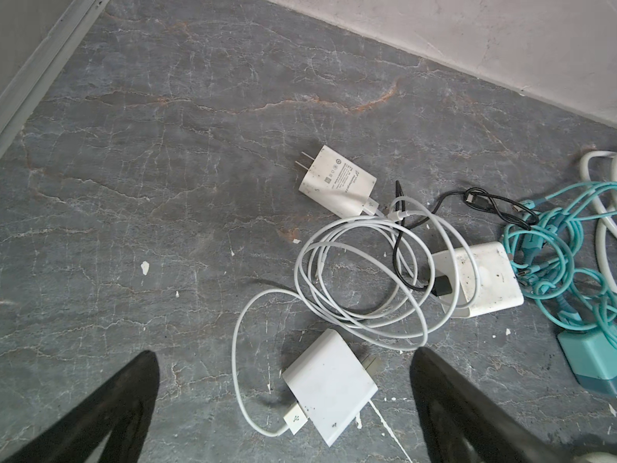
How far does the camera sit from point (41,176)? approx. 8.0 inches
What's the distance between point (545,242) and point (178,215)? approx. 14.5 inches
Does point (88,85) fall at a range of less than 20 inches from the camera? Yes or no? yes
how far between point (578,117) and point (117,384) approx. 21.6 inches
